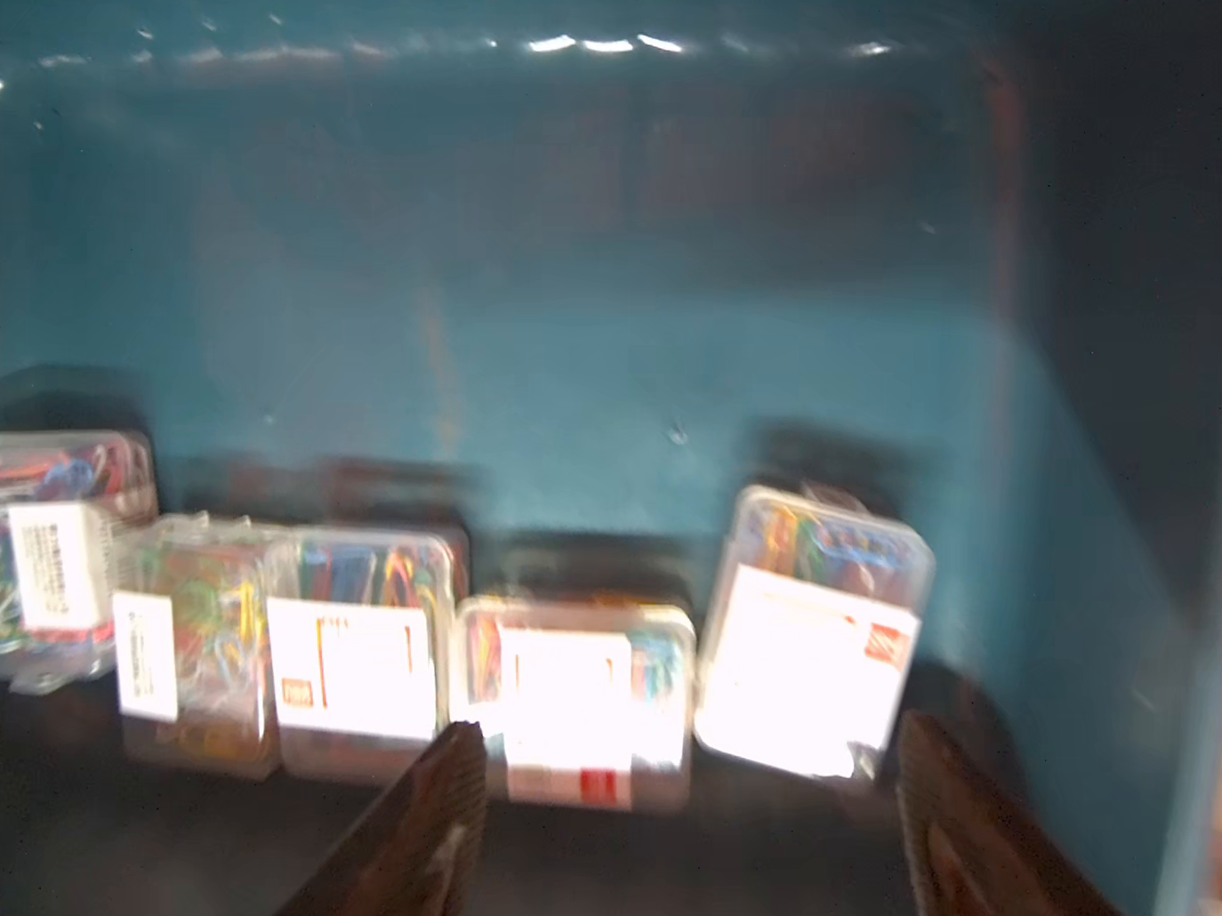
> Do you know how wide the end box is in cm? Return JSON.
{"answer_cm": 5.7}
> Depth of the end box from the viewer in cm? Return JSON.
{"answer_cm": 16.5}
